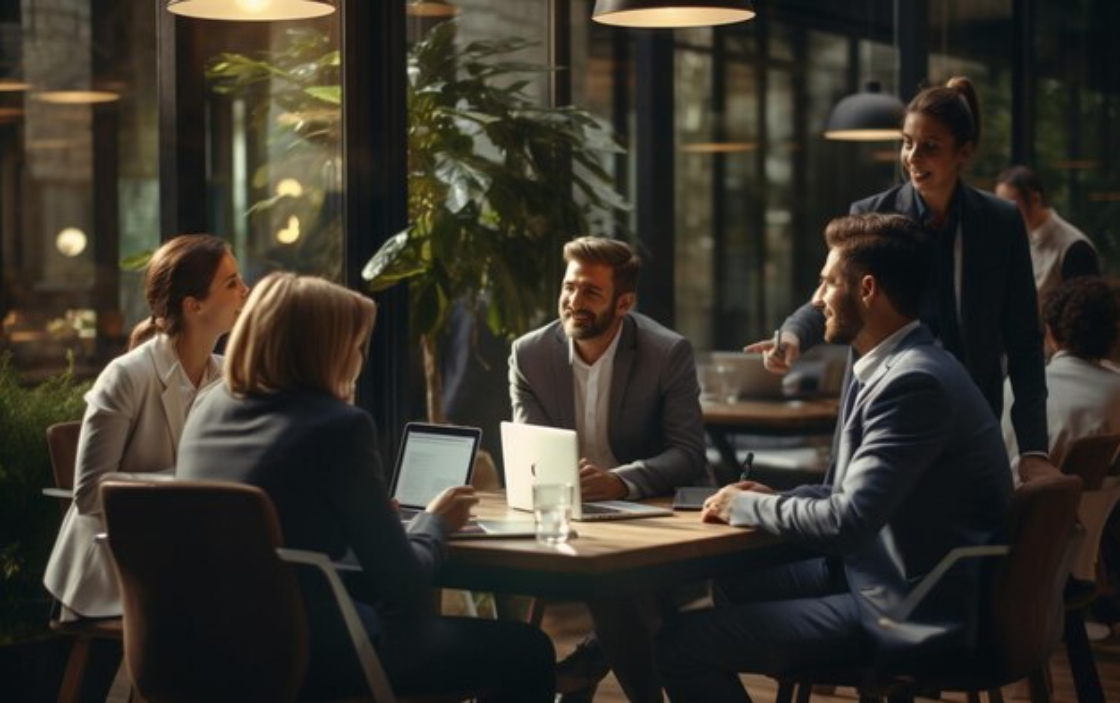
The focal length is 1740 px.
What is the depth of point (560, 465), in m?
3.750
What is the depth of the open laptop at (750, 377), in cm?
730.5
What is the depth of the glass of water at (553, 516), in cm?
332.6
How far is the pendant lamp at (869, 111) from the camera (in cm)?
804.7
